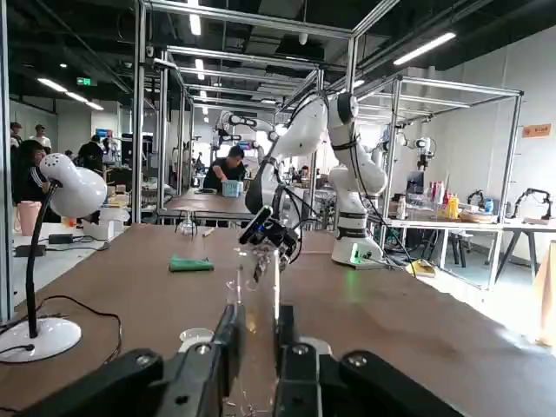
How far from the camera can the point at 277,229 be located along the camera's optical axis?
0.719 meters

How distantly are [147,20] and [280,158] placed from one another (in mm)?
1322

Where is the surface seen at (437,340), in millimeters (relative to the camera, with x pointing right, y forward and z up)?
(355, 752, -287)

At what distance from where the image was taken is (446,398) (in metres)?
0.558

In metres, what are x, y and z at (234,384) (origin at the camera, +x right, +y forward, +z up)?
(-0.018, 0.134, -0.069)

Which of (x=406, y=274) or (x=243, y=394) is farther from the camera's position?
(x=406, y=274)

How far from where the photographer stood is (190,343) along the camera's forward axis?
637 mm

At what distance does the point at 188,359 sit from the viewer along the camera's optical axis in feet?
0.341

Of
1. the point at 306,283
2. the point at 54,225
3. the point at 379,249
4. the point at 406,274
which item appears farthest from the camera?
the point at 54,225

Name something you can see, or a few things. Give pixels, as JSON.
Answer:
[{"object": "thin clear test tube", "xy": [259, 287]}]

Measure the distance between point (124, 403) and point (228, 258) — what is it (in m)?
1.241

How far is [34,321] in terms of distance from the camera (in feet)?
1.993

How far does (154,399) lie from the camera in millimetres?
80

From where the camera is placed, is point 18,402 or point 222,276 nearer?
point 18,402

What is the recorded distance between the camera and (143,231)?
1.694m

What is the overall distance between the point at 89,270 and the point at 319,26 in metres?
1.628

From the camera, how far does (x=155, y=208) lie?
2578mm

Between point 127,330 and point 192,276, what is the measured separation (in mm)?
372
